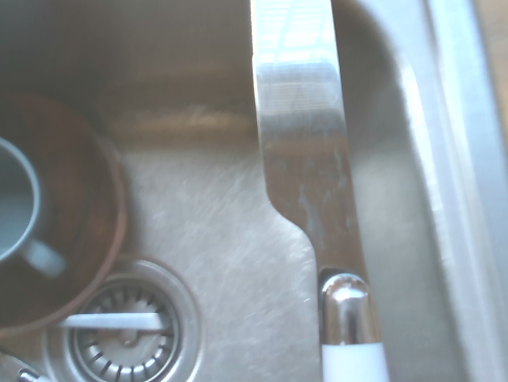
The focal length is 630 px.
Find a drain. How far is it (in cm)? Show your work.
Position in the image: (137, 358)
Edge pixels: (71, 333), (179, 333)
Size in pixels = 179 - 71 = 108 px
Actual size ~ 8.2 cm
Distance = focal length * actual size / size in pixels = 630 * 8.2 / 108 = 47.8 cm
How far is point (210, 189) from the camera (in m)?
0.512
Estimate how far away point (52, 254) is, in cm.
42.3
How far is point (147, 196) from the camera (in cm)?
51.0
